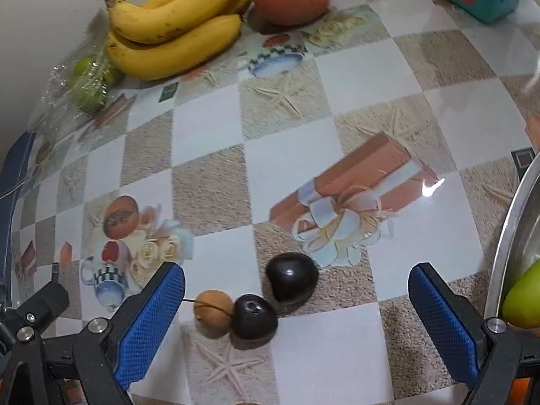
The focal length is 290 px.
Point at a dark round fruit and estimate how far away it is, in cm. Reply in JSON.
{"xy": [291, 274], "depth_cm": 14.3}
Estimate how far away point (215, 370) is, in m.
0.153
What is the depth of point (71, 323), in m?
0.201
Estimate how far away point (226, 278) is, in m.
0.174
